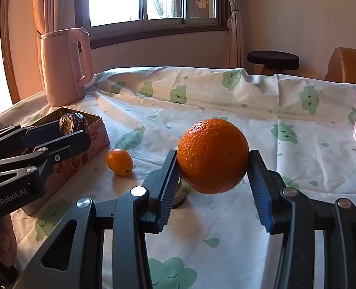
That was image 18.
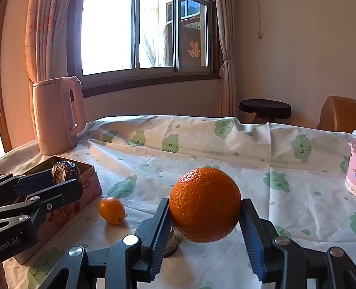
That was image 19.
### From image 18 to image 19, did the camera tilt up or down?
up

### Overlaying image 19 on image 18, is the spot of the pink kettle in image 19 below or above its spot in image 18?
below

